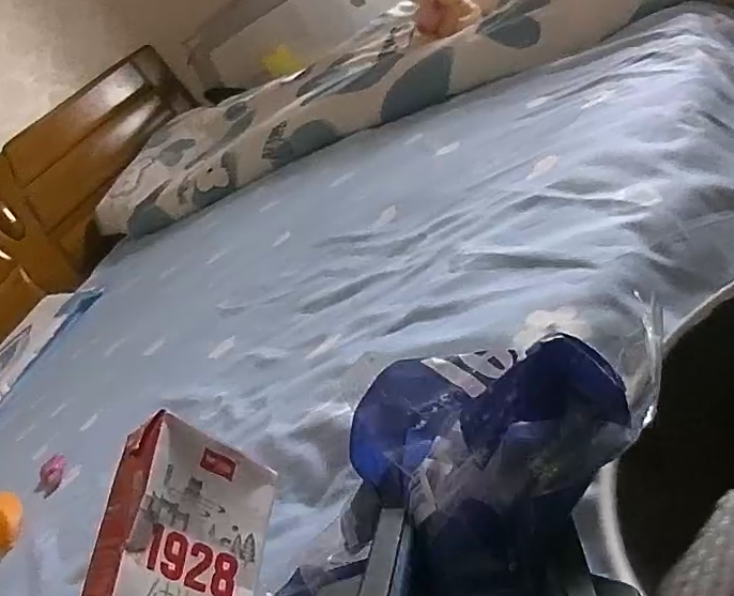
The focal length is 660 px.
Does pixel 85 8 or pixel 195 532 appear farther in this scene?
pixel 85 8

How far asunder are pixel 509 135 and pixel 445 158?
0.100 m

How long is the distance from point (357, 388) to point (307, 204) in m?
0.651

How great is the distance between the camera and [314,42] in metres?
1.965

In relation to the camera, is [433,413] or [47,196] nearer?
[433,413]

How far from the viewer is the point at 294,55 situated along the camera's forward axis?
2.033m

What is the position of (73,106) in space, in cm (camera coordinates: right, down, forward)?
(-102.0, -66.4, 204.8)

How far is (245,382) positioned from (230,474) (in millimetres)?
418

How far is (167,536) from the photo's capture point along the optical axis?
17.9 cm

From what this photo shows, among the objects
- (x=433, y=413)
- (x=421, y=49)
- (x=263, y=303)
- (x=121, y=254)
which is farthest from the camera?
(x=121, y=254)

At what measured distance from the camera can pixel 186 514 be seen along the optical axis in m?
0.186

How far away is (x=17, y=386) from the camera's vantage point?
1.434 metres

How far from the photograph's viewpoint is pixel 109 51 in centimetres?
219.1

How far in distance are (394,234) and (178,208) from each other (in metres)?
1.132

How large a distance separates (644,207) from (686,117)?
0.148 meters

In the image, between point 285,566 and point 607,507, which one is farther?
point 285,566

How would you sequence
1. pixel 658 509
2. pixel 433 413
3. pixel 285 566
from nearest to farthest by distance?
1. pixel 433 413
2. pixel 658 509
3. pixel 285 566

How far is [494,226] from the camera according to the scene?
0.499m

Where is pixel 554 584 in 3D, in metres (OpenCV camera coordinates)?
(0.028, 0.044, 0.091)

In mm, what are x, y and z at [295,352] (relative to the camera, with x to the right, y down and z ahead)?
(-65, 48, 594)

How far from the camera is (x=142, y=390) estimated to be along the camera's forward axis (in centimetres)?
80.0

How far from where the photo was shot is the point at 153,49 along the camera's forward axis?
2.279 meters

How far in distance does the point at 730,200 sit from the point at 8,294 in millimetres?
1955
